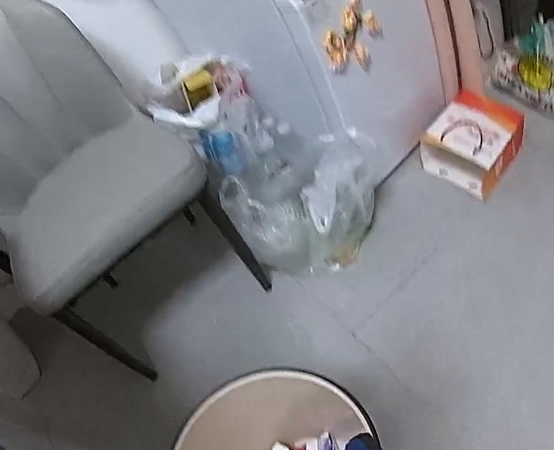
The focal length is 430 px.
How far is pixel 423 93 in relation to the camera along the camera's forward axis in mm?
1064

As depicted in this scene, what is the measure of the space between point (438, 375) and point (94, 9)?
1.21m

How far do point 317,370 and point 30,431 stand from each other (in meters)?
0.87

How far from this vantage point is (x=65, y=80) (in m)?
0.85

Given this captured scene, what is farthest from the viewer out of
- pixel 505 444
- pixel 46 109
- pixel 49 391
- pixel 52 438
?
pixel 49 391

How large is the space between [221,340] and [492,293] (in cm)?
66.0

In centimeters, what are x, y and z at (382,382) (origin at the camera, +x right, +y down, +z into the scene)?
(23.0, 30.9, 81.8)

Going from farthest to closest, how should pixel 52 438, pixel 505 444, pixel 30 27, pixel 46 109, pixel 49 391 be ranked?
pixel 49 391
pixel 52 438
pixel 46 109
pixel 30 27
pixel 505 444

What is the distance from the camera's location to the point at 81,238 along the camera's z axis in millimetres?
707

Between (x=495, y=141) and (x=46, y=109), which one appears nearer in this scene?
(x=46, y=109)

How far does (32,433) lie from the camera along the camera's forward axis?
0.98m

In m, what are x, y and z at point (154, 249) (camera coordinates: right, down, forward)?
(-0.371, 0.070, 1.259)

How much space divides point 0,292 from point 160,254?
55.9cm

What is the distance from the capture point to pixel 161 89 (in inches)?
42.15

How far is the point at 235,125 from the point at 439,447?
819 millimetres

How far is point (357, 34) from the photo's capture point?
2.746ft

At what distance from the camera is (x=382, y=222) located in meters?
1.06

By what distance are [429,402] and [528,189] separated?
62.4 cm

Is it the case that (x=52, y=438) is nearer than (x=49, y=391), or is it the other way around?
(x=52, y=438)

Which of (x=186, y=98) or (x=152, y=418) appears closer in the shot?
(x=152, y=418)

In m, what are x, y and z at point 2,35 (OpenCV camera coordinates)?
(-0.579, -0.481, 0.762)

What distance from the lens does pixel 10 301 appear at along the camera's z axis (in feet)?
3.92

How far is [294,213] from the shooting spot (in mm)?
944
